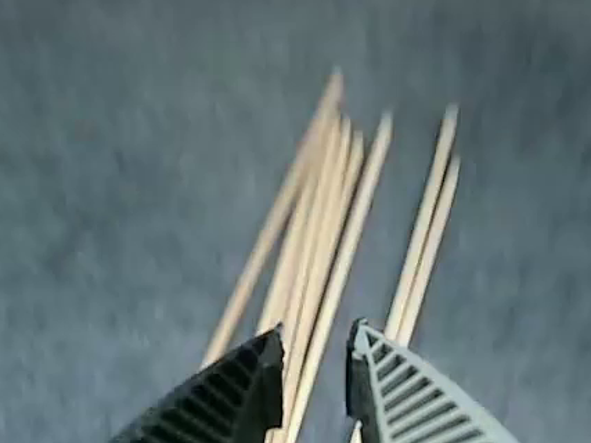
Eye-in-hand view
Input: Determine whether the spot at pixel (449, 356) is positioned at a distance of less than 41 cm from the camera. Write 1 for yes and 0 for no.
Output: 1
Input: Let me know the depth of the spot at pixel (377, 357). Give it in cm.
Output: 11.3
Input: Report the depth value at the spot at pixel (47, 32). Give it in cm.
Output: 36.0
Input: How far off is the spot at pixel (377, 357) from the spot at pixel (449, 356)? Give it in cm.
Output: 15.6
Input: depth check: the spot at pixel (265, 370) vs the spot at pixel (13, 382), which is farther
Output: spot at pixel (13, 382)
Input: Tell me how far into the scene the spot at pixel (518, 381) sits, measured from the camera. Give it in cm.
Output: 24.8
